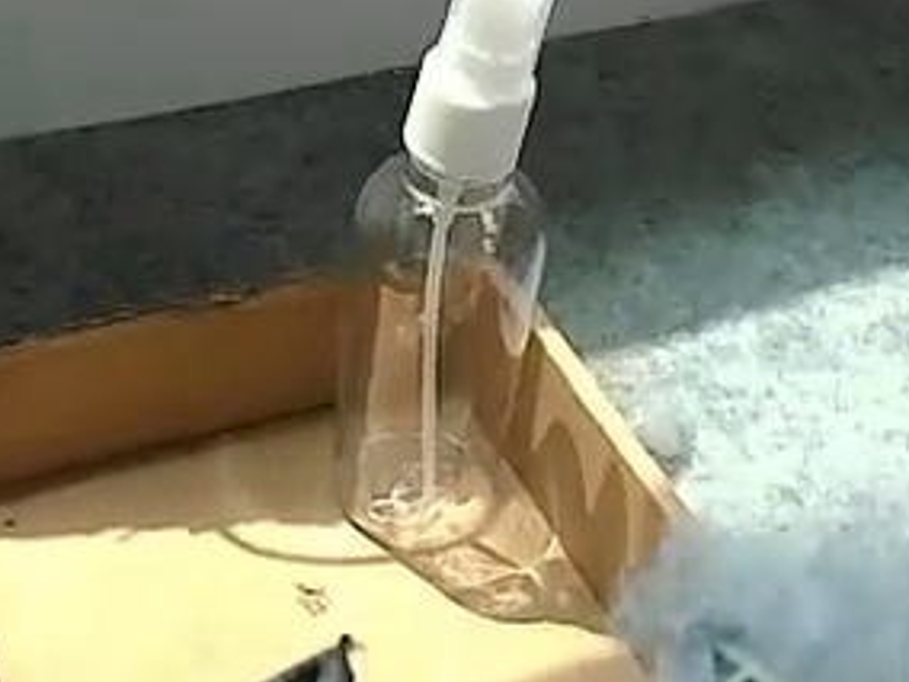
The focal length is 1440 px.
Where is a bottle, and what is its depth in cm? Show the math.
Pixel: (440, 312)
Edge pixels: (356, 231), (541, 255)
Size in pixels = √((541 − 356)² + (255 − 231)²) = 187 px
Actual size ≈ 3.9 cm
Distance from the camera = focal length × actual size / size in pixels = 1440 × 3.9 / 187 = 30.0 cm
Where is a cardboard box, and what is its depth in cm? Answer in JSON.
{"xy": [126, 536], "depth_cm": 34.1}
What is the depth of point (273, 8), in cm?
44.8
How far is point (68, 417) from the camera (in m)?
0.342
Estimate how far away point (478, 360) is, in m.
0.318
